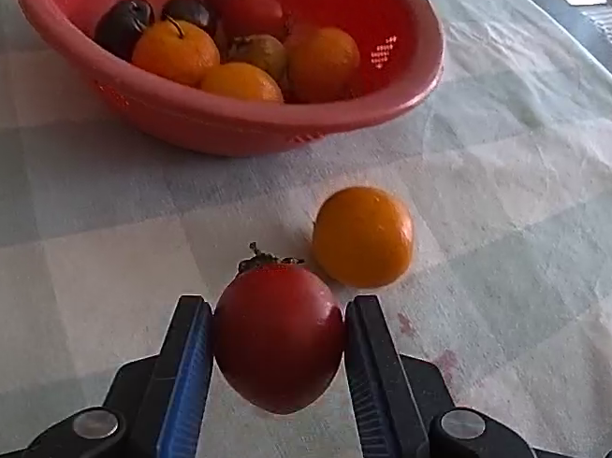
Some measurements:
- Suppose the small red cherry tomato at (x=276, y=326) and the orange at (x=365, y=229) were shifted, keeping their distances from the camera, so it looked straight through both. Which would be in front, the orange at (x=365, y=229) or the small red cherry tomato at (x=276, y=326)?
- The small red cherry tomato.
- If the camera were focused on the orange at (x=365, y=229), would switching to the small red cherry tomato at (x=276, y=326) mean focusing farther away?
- No.
